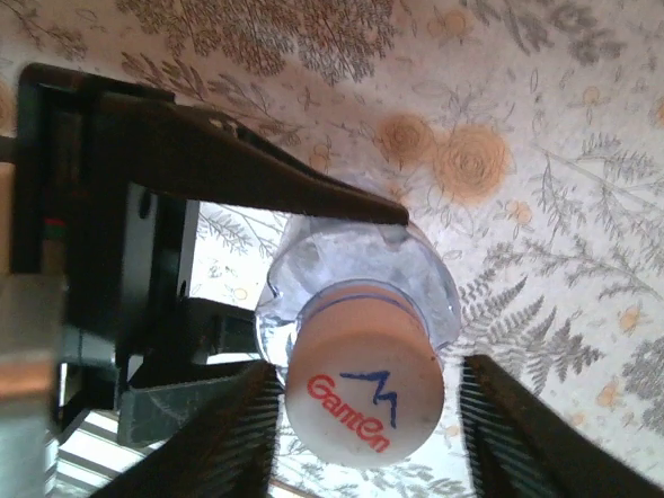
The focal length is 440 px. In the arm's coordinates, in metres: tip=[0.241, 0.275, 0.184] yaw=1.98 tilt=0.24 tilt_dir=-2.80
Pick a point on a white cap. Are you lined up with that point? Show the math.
White cap: pixel (363, 397)
Going straight down, the gripper lands at: (371, 378)
Gap right in the picture ≈ -0.002 m
Gap up in the picture ≈ 0.003 m
Picture right, in the arm's axes = (cos(yaw), sin(yaw)) = (cos(1.98), sin(1.98)) = (-0.398, 0.917)
Picture up, in the arm's axes = (-sin(yaw), cos(yaw)) = (-0.917, -0.398)
Move = gap right * picture right + gap up * picture up = -0.002 * (-0.398, 0.917) + 0.003 * (-0.917, -0.398) = (-0.002, -0.003) m
New position = tip + move = (0.241, 0.275) + (-0.002, -0.003) = (0.239, 0.272) m
Distance to move = sqrt((-0.002)^2 + (-0.003)^2) = 0.004 m
Lined up (within 0.02 m)? 0.004 < 0.02, so yes
